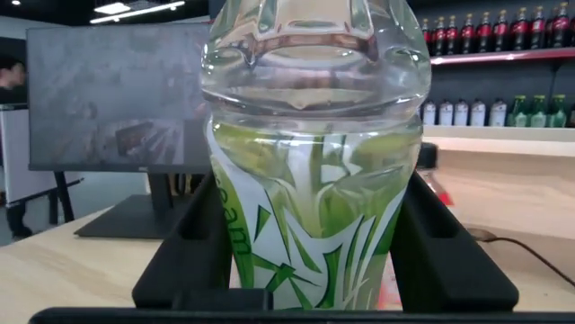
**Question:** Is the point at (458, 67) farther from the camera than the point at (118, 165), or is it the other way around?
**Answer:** point at (458, 67)

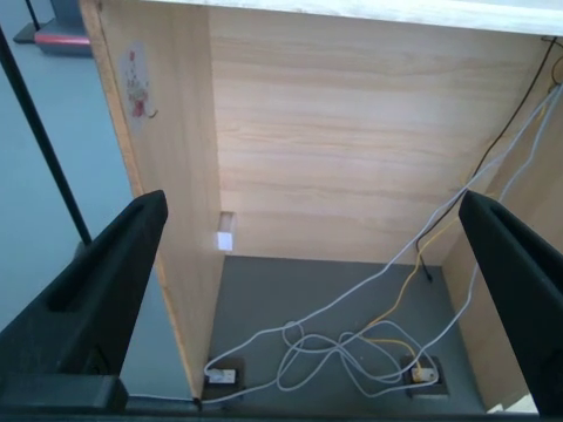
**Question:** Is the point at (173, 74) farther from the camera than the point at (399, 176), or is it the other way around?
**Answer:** point at (399, 176)

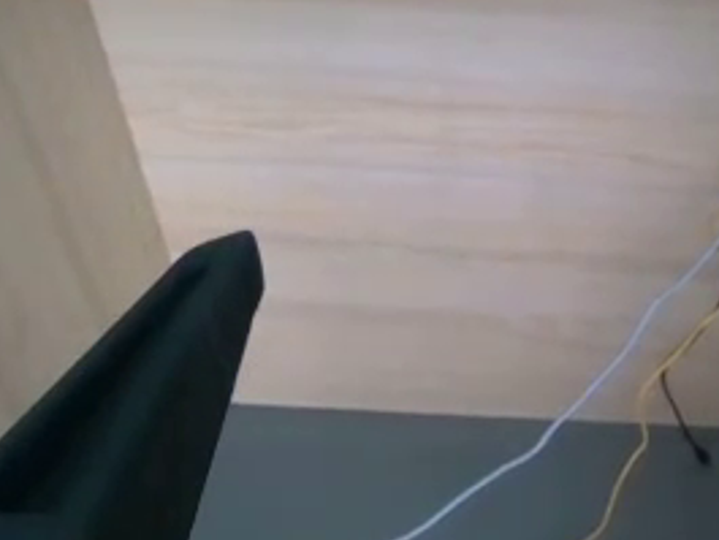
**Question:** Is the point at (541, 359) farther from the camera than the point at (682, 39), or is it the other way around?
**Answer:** point at (541, 359)

